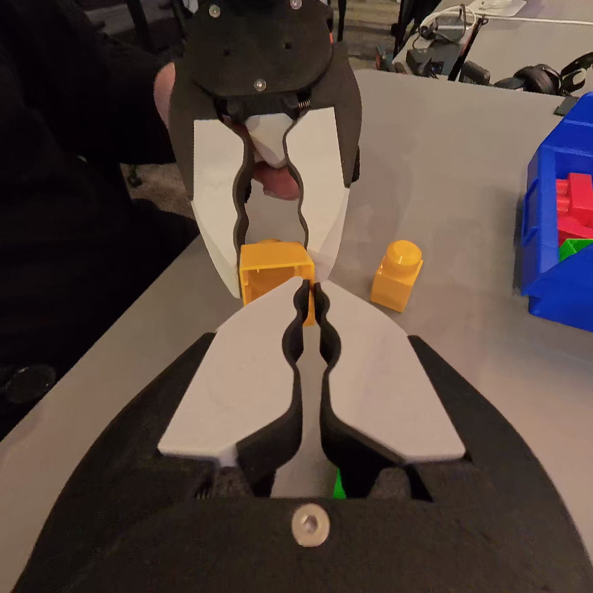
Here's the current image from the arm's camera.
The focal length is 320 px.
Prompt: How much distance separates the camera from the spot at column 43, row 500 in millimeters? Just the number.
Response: 209

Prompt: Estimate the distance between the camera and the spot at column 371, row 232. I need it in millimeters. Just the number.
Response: 342

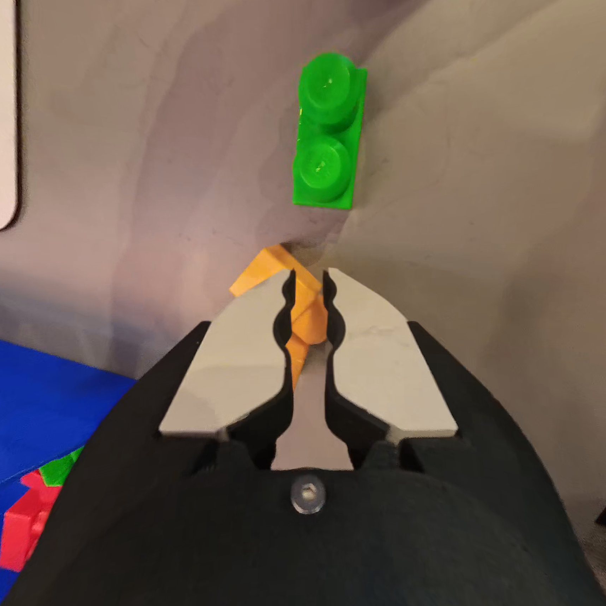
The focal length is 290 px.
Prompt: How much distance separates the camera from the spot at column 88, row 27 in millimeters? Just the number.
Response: 161

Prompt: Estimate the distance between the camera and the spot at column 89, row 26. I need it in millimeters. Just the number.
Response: 161

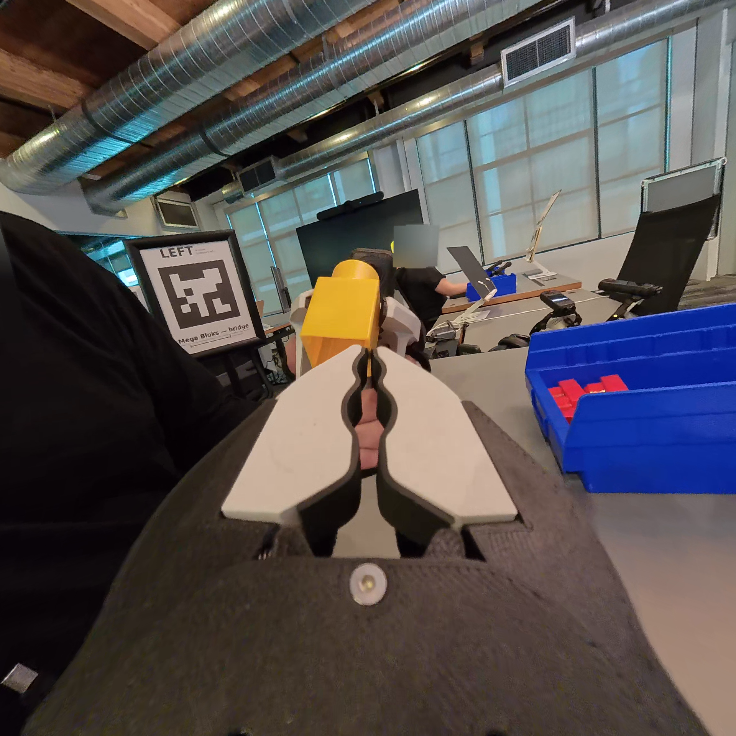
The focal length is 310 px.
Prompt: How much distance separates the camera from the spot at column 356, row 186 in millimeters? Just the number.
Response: 4841

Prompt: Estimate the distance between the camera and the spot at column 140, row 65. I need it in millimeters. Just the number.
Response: 2490

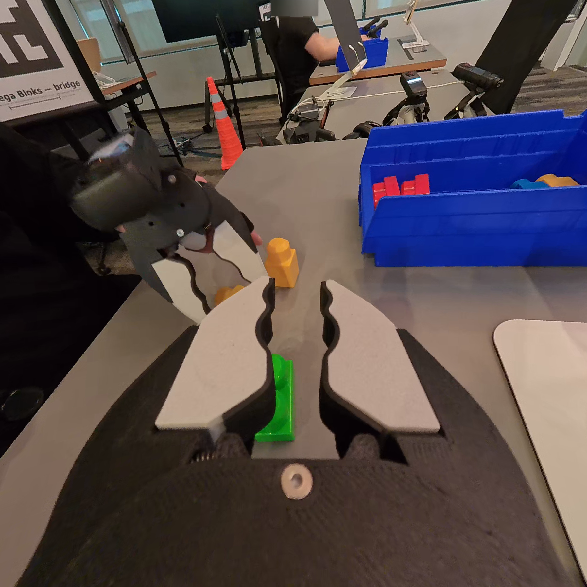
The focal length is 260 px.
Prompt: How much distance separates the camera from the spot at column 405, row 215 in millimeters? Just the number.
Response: 270

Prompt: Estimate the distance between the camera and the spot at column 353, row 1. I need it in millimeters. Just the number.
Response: 3606

